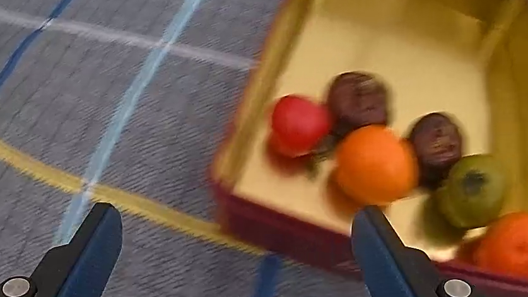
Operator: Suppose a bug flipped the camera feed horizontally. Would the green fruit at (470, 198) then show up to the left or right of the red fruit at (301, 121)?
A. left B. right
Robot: A. left
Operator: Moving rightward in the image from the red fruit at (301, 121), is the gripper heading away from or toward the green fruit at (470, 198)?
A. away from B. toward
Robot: B. toward
